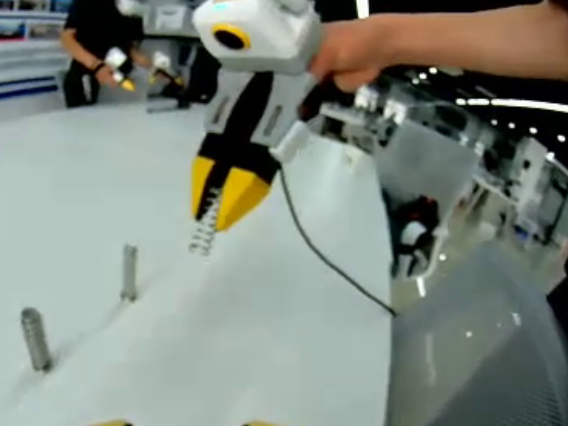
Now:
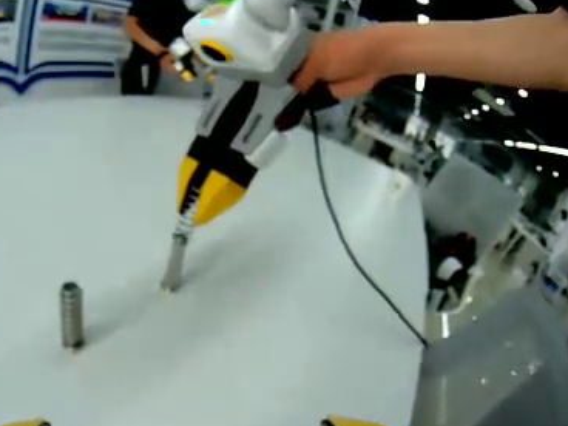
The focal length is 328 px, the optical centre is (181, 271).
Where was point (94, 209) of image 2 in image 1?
[48, 230]
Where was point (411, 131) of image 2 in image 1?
[361, 103]
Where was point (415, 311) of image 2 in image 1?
[380, 283]
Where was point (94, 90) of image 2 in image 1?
[38, 107]
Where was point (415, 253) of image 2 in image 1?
[376, 226]
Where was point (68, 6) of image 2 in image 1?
[5, 26]
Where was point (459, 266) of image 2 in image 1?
[423, 229]
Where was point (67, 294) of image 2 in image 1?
[27, 320]
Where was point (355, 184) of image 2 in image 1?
[308, 165]
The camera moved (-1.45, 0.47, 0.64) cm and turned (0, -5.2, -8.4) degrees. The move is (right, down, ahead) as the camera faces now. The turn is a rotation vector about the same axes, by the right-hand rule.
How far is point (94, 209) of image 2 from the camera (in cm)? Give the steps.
In image 1: (48, 230)
Lens distortion: too large to triangulate
Estimated depth ≈ 40.1 cm
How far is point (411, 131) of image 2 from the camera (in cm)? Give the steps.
In image 1: (361, 103)
Lens distortion: too large to triangulate
Estimated depth ≈ 411.7 cm
